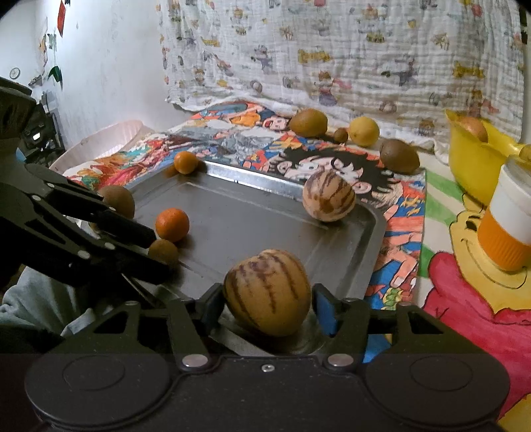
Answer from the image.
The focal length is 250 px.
After turning the printed photo 180 degrees, which side of the striped round fruit located at column 266, row 290 is the brown kiwi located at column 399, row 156 on, right or left?
Left.
In a depth map from this camera where larger values mean farther, would the striped round fruit located at column 266, row 290 have a larger value than the brown kiwi?
No.
Sweeping your gaze from the left side of the picture, which of the striped round fruit located at column 266, row 290 or the brown kiwi would you notice earlier?
The striped round fruit.
Rotate this image 180 degrees: would the striped round fruit located at column 266, row 290 then appear lower than the brown kiwi?
No.
Printing this photo line by line beginning at the top, would the brown kiwi start printing later than the striped round fruit located at column 266, row 290?
No.
